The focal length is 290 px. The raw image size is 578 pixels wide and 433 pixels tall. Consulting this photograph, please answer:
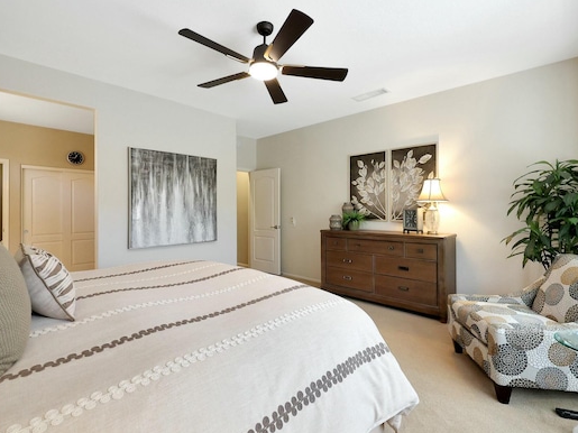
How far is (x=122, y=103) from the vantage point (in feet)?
10.8

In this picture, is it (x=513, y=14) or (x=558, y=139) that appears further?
(x=558, y=139)

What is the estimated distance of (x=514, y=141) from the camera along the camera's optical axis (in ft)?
10.5

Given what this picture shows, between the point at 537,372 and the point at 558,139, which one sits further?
the point at 558,139

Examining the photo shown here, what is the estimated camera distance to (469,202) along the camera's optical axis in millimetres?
3486

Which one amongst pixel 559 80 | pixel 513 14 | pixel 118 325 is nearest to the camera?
pixel 118 325

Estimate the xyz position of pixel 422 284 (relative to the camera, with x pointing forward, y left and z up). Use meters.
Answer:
(3.33, -1.48, -0.76)

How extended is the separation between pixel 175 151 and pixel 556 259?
159 inches

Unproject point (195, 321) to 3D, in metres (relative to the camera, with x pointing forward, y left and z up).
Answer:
(1.11, 0.36, -0.41)

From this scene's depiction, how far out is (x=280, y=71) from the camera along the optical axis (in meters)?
2.32

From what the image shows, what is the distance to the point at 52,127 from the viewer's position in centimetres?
445

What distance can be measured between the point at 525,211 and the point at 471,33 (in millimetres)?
1903

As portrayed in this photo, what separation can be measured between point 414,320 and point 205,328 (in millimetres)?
2859

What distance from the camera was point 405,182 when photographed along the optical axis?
3.89 meters

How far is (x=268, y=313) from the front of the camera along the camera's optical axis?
3.97 feet

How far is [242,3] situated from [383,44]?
4.15 feet

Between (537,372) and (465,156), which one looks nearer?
(537,372)

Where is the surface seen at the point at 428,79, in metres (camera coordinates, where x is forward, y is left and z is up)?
(3.24, -1.52, 1.52)

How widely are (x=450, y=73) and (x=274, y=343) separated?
3372 millimetres

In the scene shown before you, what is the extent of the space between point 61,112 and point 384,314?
4979 mm

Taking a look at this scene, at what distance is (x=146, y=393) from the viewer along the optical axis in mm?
716

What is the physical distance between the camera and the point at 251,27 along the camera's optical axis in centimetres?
225

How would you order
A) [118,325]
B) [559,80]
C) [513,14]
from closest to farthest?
1. [118,325]
2. [513,14]
3. [559,80]
